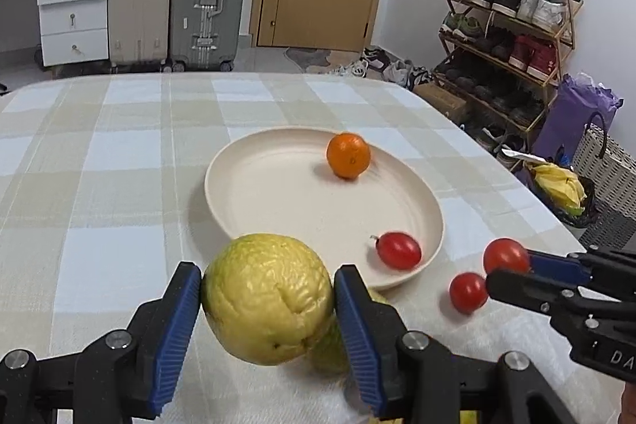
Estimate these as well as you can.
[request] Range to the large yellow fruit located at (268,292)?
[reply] 0.103m
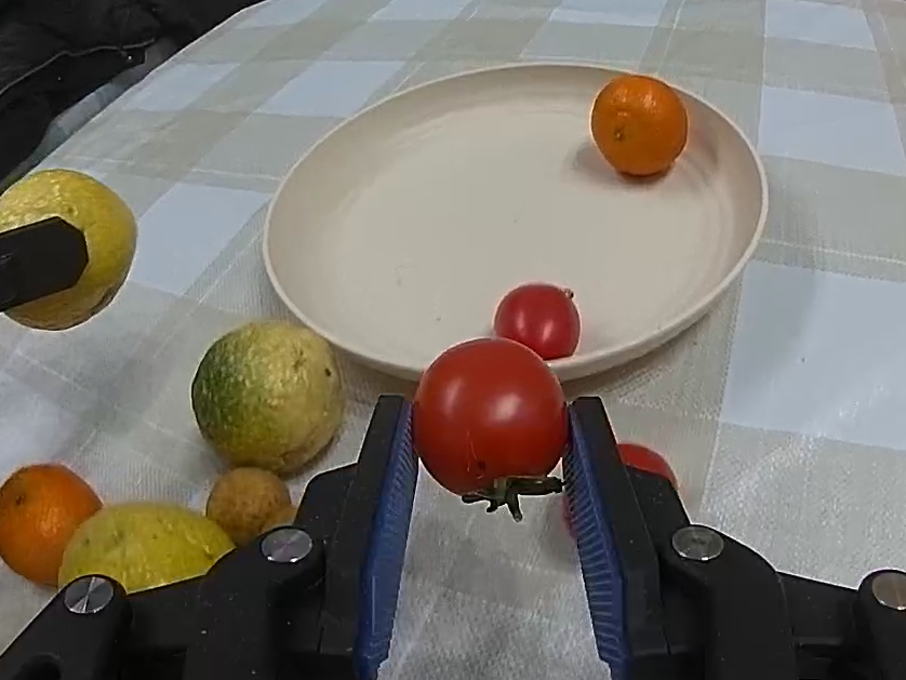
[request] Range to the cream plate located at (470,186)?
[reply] 0.295m
